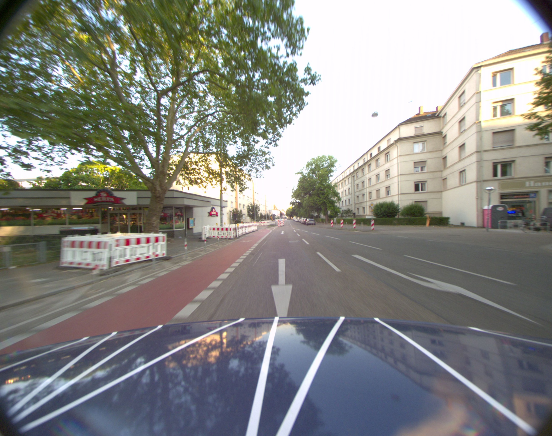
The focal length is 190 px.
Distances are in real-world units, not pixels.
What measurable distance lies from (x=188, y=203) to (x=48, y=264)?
9038 millimetres

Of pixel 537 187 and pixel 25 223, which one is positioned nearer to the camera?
pixel 25 223

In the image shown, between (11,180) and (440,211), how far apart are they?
42884 mm

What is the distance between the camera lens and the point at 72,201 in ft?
46.0

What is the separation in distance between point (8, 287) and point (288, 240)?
1235cm

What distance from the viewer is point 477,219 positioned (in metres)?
20.0

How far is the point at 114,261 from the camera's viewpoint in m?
8.34

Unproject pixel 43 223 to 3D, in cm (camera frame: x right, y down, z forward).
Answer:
(-1863, 30, 1547)

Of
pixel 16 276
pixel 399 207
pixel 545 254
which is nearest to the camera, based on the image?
pixel 16 276

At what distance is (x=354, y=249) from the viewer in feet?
31.6

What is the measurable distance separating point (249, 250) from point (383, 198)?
33303 millimetres

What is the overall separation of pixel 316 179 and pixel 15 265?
144 feet

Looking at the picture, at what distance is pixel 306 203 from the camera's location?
59872 millimetres

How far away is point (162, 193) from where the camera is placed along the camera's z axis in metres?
13.3

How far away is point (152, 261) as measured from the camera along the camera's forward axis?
25.4ft

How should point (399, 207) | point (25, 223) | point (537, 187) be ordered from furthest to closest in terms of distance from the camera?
point (399, 207) → point (537, 187) → point (25, 223)

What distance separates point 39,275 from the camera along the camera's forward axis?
21.4ft

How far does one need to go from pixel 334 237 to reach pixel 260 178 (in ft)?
34.5

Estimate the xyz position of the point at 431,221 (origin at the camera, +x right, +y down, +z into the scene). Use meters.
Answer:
(17.82, 0.19, 22.35)

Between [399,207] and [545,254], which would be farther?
[399,207]

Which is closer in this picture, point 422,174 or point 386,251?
point 386,251

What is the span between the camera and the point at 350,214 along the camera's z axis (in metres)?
50.0

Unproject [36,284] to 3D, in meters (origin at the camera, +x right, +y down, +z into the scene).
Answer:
(-6.97, 1.87, 5.62)
